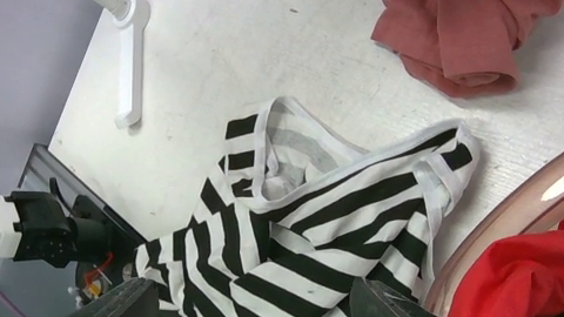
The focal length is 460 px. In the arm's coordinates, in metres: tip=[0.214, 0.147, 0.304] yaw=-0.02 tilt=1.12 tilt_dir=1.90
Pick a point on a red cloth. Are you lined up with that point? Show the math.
Red cloth: pixel (465, 0)
Spot straight below the gripper: (457, 282)
Error right in the picture: about 0.032 m
Error up in the picture: about 0.218 m
Picture right, in the arm's axes = (cos(yaw), sin(yaw)) = (cos(-0.02), sin(-0.02)) = (1.000, -0.020)
Picture up, in the arm's axes = (-sin(yaw), cos(yaw)) = (0.020, 1.000)
Move = error right * picture right + error up * picture up = 0.032 * (1.000, -0.020) + 0.218 * (0.020, 1.000) = (0.036, 0.217) m
Target = tip + move = (0.214, 0.147) + (0.036, 0.217) = (0.250, 0.364) m
Length of the move = sqrt(0.036^2 + 0.217^2) = 0.220 m
Lined up (within 0.02 m)? 0.220 >= 0.02, so no
